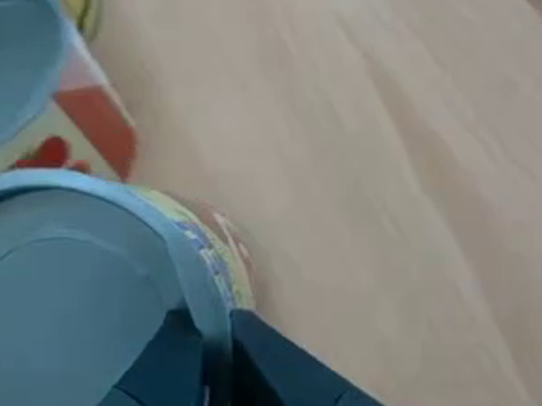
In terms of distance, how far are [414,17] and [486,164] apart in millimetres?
57

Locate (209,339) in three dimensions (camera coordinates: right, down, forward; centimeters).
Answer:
(-1.0, 2.2, 9.6)

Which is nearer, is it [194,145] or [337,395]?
[337,395]

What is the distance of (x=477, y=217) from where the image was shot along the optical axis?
0.18 metres

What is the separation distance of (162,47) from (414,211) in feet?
0.35

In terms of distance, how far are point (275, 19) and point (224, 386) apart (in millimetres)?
155

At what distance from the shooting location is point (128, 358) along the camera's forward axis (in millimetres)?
106

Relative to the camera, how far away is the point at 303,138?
0.659 ft

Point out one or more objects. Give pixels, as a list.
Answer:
- red-white can (0, 78)

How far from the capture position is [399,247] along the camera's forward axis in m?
0.18

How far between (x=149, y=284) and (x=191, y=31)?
0.14 metres

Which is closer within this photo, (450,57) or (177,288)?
(177,288)

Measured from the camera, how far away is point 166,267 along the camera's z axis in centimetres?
10.4

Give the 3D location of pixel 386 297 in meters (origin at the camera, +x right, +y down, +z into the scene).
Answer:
(0.031, 0.027, 0.178)

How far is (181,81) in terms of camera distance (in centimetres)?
21.5

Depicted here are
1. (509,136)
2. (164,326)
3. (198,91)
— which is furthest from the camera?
(198,91)

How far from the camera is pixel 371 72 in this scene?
207 millimetres

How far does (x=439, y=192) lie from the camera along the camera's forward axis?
18.8 cm
